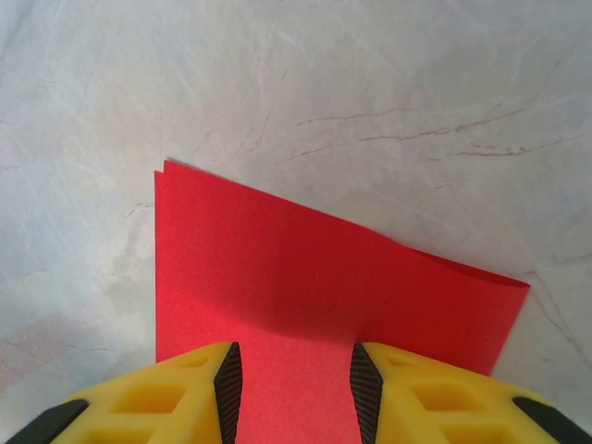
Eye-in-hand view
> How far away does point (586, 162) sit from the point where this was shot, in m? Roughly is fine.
0.06
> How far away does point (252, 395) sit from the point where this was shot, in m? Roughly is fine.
0.11
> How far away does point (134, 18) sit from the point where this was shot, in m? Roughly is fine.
0.09
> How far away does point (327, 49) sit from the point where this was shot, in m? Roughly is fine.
0.07
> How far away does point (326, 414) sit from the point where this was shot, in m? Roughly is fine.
0.10
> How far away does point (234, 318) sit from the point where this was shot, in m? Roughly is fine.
0.11
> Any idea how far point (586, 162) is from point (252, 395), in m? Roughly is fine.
0.10
